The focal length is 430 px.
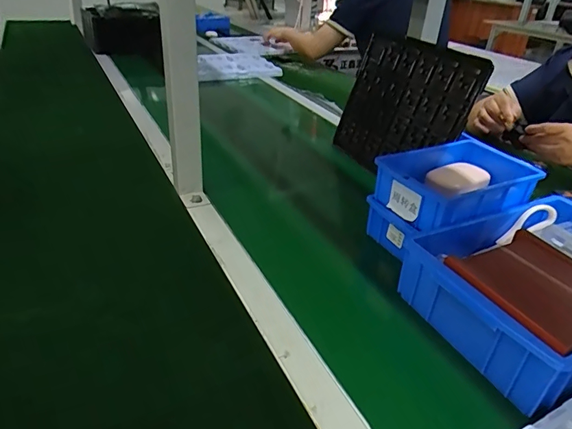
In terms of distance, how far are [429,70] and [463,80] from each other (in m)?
0.088

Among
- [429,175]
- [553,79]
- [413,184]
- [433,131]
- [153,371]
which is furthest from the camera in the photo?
[553,79]

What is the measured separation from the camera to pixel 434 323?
49.5cm

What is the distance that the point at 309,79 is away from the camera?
4.757 feet

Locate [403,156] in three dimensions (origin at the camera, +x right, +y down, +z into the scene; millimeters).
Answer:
(172, -85, 633)

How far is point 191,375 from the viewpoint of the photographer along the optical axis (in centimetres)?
41.3

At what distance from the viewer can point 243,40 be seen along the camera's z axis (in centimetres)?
172.9

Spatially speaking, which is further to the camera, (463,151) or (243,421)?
(463,151)

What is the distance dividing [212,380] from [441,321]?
0.259 metres

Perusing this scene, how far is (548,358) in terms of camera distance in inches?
14.67

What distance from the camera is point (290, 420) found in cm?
37.6

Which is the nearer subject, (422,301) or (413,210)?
(422,301)

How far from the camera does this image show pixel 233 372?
0.421 metres

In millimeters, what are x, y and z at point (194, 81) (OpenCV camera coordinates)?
(-148, -215, 698)

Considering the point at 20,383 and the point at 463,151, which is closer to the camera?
the point at 20,383

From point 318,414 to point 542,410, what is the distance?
0.692ft

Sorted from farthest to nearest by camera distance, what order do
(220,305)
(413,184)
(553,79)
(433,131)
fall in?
(553,79)
(433,131)
(413,184)
(220,305)

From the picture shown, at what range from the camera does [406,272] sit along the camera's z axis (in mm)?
519

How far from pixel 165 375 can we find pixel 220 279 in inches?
5.98

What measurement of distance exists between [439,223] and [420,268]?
0.247ft

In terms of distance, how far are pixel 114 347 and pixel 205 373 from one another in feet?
0.336

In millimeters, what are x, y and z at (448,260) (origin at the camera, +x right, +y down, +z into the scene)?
(177, 50, 470)

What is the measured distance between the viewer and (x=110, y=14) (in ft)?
3.996
